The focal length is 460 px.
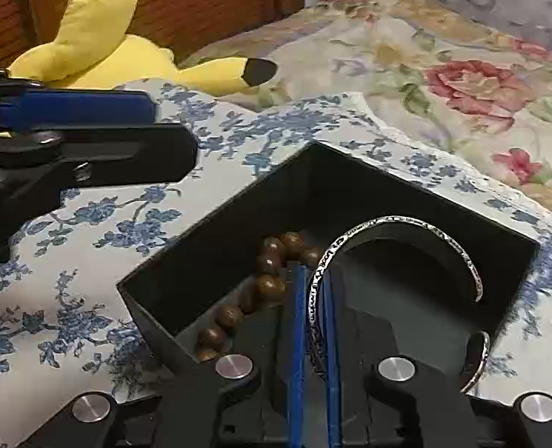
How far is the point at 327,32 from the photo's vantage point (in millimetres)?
1081

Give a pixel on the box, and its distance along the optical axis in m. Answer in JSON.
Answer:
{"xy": [242, 228], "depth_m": 0.220}

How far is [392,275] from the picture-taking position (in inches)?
9.34

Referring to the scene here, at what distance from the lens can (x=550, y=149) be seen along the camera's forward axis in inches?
30.05

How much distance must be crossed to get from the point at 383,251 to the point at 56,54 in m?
0.535

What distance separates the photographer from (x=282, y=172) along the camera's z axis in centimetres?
22.6

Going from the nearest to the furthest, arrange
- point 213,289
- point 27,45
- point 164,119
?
1. point 213,289
2. point 164,119
3. point 27,45

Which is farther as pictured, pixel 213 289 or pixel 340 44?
pixel 340 44

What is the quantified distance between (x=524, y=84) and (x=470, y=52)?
19.2 centimetres

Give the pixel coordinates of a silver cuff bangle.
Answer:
(413,235)

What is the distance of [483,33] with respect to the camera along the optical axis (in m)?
1.138

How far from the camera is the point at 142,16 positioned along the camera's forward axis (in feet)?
3.054

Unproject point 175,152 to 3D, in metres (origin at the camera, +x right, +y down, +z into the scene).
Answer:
(-0.030, -0.021, 0.134)

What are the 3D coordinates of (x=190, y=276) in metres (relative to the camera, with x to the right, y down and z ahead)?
(-0.039, 0.024, 0.206)

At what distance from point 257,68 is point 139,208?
1.581ft

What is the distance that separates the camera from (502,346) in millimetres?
203

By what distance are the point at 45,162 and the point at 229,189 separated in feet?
0.675

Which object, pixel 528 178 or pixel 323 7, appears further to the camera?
pixel 323 7

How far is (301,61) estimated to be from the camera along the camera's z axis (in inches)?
37.78
